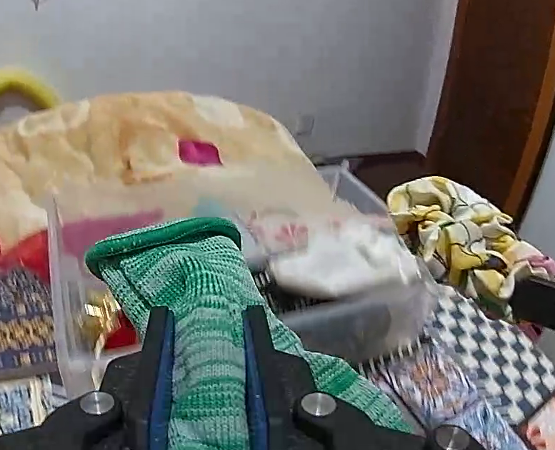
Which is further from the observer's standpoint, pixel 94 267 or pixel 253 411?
pixel 94 267

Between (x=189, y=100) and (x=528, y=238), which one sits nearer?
(x=189, y=100)

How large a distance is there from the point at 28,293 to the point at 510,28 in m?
2.286

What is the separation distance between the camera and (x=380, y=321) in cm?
27.4

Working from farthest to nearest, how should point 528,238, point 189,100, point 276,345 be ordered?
point 528,238 > point 189,100 > point 276,345

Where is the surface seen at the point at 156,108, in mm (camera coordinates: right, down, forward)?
(-242, -236, 841)

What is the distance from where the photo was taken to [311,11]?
5.737 ft

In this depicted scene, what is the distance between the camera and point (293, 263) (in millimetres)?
242

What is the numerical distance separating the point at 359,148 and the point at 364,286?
7.064 ft

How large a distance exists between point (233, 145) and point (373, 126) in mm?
1592

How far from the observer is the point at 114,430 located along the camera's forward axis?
0.237 feet

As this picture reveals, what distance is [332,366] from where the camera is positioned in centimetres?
13.2

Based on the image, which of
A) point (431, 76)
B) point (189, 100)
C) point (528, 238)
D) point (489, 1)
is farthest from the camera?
point (431, 76)

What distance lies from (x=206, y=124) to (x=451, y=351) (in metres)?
0.694

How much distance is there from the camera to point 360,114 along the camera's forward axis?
2.204 m

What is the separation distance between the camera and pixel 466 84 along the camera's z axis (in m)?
2.165

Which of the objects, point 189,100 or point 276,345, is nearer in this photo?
point 276,345

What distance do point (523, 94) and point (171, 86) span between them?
1659 mm

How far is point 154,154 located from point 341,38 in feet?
4.741

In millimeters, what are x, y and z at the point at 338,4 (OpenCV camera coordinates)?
(306, -985, 1797)

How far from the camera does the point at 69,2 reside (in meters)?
1.240

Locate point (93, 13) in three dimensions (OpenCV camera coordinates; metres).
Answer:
(-0.620, -0.745, 1.305)

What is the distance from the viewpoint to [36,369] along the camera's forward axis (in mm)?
249
